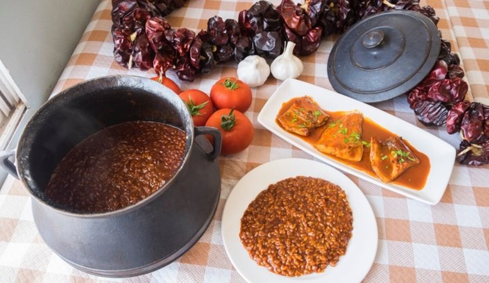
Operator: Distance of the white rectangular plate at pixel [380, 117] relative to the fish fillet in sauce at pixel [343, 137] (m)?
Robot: Roughly 0.093 meters
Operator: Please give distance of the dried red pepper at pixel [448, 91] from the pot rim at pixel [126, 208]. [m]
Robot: Roughly 0.586 meters
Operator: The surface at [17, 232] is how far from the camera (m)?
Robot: Roughly 0.816 meters
